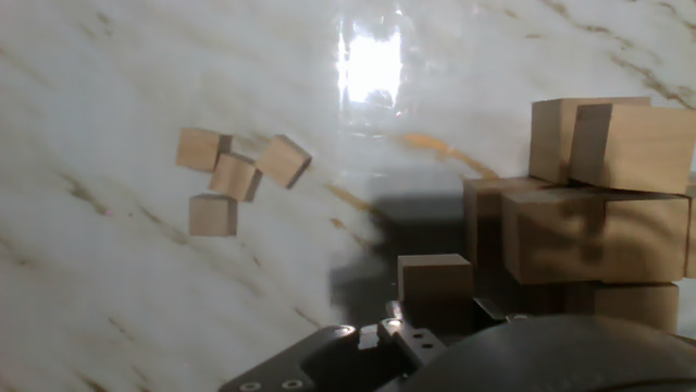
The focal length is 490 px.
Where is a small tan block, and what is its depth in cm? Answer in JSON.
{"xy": [284, 162], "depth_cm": 37.4}
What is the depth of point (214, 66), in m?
0.395
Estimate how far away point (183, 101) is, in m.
0.400
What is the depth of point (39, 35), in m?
0.398
